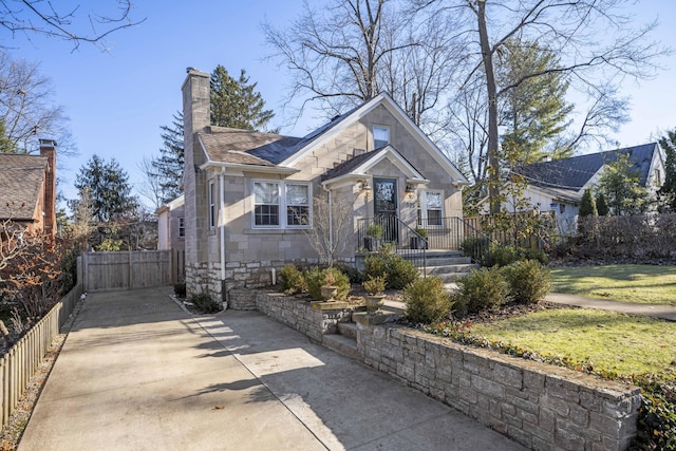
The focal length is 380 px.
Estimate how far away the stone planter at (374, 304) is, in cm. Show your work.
Endpoints: (364, 297), (384, 297)
Actual size ≈ 32.8 cm
Size in the image = 384 - 364 = 20 px
Depth = focal length × actual size / size in the image = 380 × 32.8 / 20 = 623.2 cm
